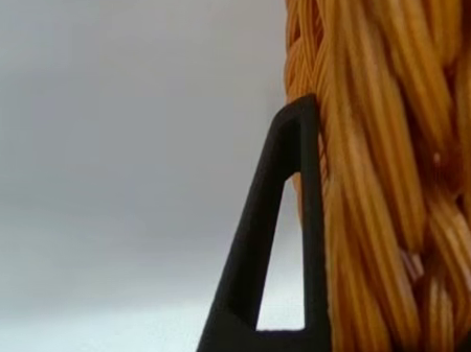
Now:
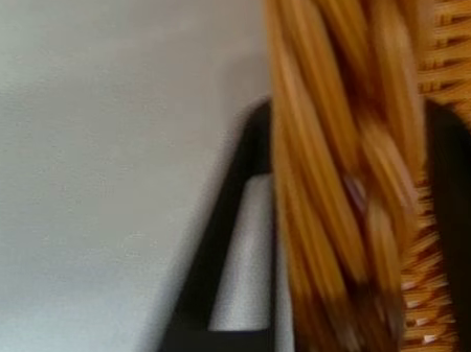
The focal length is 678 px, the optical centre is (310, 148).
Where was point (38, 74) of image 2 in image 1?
out of view
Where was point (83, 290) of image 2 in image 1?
[228, 91]
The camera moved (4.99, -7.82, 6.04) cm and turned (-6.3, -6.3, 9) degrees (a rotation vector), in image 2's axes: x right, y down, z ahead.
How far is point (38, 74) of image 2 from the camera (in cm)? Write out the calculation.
Match in image 1: out of view, so can't triangulate
Depth: about 13.8 cm
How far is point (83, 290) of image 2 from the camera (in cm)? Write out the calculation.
Match in image 1: (228, 91)
Lens distortion: small
Corrected for the turn = (228, 91) rotated by (6.3, 6.3, -9) degrees = (288, 24)
Parallax in y = 24 - 290 = -266 px
Pixels from centre = 24 - 148 = -124 px
Depth = (focal length * move down - pixels from centre * move ahead) / parallax = (678 * (-7.82) - (-124) * 6.04) / (-266) = (-5301.96 - (-748.96)) / (-266) = -4553 / (-266) = 17.1 cm
